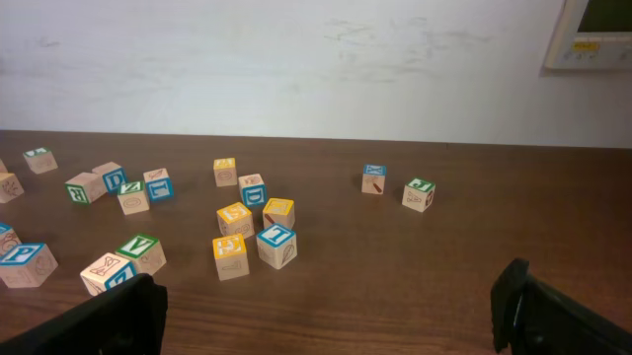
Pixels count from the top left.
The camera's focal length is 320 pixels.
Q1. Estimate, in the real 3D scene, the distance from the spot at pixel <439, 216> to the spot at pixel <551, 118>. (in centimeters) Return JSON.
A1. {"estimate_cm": 35.5}

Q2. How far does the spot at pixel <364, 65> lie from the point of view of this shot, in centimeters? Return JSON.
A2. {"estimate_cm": 55.8}

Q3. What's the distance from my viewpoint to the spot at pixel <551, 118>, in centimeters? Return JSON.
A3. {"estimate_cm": 57.8}

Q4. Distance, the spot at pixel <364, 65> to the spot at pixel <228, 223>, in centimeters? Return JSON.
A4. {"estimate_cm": 36.9}

